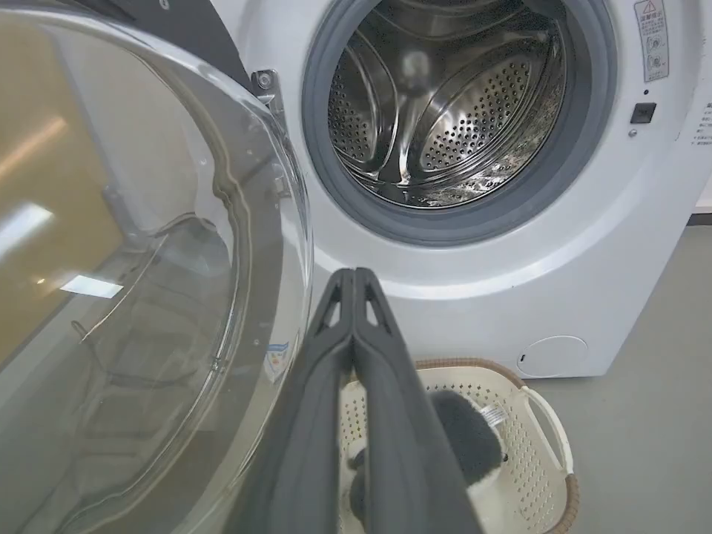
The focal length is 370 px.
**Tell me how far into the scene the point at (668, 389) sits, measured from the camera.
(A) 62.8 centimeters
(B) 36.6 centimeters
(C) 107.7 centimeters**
A

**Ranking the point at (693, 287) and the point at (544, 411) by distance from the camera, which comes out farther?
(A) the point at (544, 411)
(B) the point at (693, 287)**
B

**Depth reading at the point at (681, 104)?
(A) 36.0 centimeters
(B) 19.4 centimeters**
A

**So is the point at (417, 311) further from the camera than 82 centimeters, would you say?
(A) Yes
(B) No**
B

